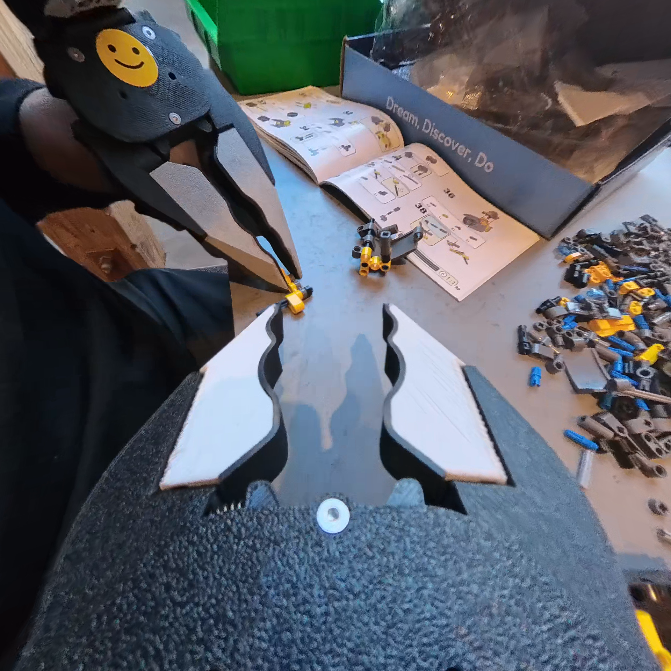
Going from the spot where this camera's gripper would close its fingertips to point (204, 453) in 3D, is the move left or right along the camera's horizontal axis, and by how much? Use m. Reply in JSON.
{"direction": "left", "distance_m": 0.030}

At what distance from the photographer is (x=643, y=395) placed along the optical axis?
0.605ft

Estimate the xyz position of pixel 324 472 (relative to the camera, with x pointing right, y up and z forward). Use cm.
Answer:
(-0.6, -7.6, 15.7)

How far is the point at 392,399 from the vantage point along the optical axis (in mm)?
82

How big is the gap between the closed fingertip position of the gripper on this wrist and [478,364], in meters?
0.116

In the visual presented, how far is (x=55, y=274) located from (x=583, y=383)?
372 millimetres

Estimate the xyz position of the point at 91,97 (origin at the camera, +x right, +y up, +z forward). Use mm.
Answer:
(-117, 114, 135)

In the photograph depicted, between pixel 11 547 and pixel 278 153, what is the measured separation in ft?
1.174

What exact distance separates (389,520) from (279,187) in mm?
301

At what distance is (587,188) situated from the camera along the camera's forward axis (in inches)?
8.89

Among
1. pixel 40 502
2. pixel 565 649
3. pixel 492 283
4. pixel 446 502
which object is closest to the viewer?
pixel 565 649

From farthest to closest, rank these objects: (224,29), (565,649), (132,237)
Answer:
(132,237)
(224,29)
(565,649)

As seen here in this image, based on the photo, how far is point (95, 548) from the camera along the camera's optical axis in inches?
1.98

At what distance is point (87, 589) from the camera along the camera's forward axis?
4.6cm

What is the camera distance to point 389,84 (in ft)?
1.019

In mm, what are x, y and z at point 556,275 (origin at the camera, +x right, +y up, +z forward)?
(195, 53, 248)

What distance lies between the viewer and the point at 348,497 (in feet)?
0.497

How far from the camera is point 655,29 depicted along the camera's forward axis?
241 millimetres

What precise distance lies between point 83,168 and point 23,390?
152 mm

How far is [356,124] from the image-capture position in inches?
12.37

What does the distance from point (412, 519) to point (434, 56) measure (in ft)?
1.398

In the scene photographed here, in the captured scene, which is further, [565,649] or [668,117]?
[668,117]

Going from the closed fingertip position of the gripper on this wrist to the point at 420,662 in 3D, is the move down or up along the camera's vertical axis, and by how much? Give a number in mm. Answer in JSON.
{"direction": "down", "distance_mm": 57}

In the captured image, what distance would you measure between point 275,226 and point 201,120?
71 mm

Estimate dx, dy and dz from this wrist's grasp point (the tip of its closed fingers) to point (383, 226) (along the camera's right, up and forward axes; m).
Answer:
(0.043, 0.082, 0.097)

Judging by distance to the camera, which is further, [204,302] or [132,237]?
[132,237]
